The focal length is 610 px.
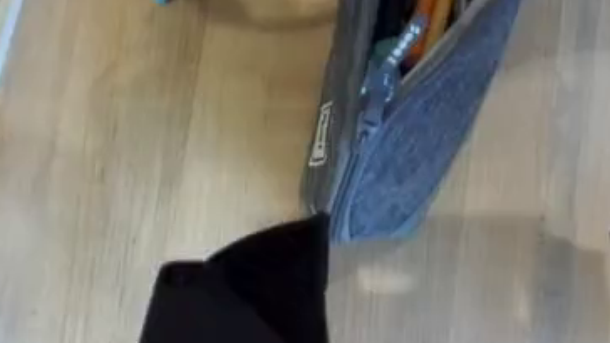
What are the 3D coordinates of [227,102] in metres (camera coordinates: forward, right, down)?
(0.413, -0.051, -0.045)

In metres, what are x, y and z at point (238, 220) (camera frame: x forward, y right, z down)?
(0.398, -0.043, 0.032)

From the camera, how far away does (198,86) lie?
1.371 ft

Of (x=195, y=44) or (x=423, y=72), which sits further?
(x=195, y=44)

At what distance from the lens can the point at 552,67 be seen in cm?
38.1

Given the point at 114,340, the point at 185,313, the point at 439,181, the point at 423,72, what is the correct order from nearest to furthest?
the point at 185,313 → the point at 423,72 → the point at 439,181 → the point at 114,340

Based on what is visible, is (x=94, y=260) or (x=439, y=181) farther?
(x=94, y=260)

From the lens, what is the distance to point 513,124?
1.245 feet

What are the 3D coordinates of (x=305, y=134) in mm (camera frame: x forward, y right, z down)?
(401, 1, -24)

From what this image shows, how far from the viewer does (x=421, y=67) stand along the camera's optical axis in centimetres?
29.3

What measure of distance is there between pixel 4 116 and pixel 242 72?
0.561 feet

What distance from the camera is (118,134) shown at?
42.1 cm

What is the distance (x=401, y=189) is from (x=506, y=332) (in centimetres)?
11.4

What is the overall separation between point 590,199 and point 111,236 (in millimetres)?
307

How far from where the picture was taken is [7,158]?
432 mm

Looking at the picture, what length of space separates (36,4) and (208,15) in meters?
0.13

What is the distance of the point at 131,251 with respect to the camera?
0.41m

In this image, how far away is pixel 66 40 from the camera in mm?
439

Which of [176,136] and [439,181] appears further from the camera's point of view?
[176,136]

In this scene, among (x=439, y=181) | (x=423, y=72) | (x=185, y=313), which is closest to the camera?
(x=185, y=313)

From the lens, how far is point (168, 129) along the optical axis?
1.366 ft

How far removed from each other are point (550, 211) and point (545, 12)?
12.7 cm
